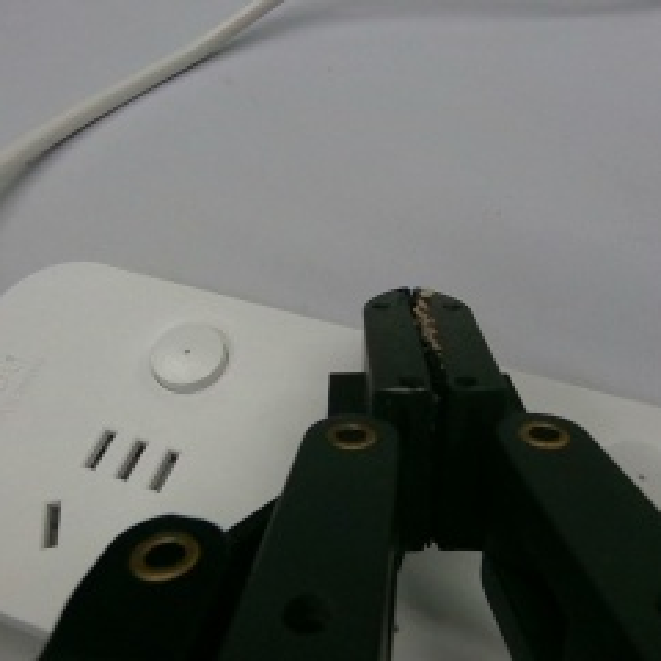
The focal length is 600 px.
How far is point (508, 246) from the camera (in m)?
0.178
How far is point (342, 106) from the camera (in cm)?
22.7
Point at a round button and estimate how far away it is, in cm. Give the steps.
Position in the image: (188, 359)
Endpoints: (150, 358), (227, 358)
Apparent span = 227 − 150 = 77 px
True span ≈ 1.5 cm
Depth = focal length × true span / apparent span = 600 × 1.5 / 77 = 11.7 cm
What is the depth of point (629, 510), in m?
0.059
